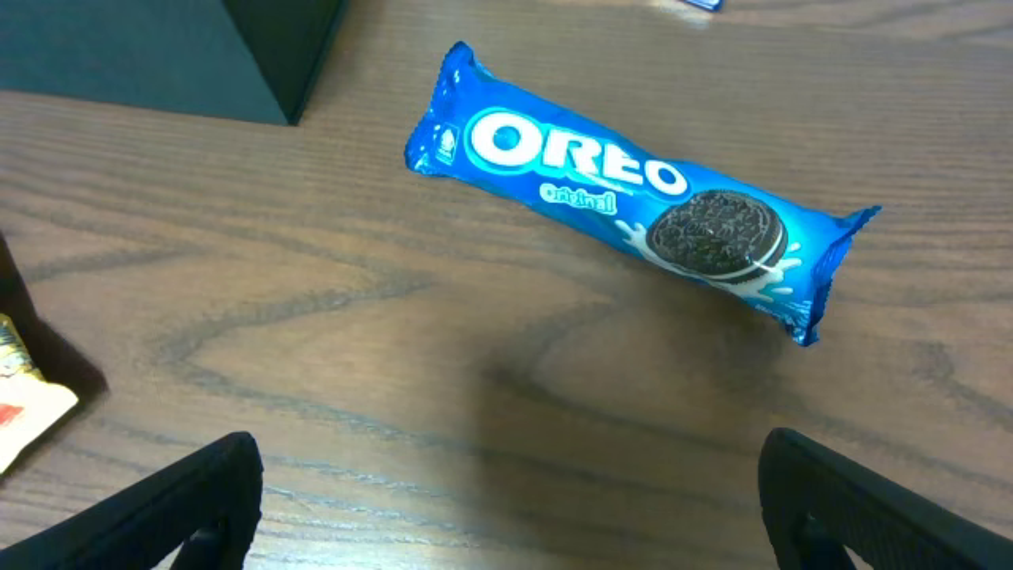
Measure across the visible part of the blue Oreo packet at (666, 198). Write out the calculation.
Real size ≈ 17.1 cm
Endpoints: (432, 95), (835, 273)
Size in the image = √((835 − 432)² + (273 − 95)²) = 441 px
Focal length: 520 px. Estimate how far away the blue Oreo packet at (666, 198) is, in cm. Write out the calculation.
Distance from the camera = focal length × real size / size in the image = 520 × 17.1 / 441 = 20.2 cm
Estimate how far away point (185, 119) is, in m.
0.26
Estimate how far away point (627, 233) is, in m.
0.20
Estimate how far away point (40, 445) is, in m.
0.20
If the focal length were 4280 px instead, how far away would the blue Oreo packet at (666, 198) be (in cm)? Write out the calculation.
Distance from the camera = focal length × real size / size in the image = 4280 × 17.1 / 441 = 166.0 cm
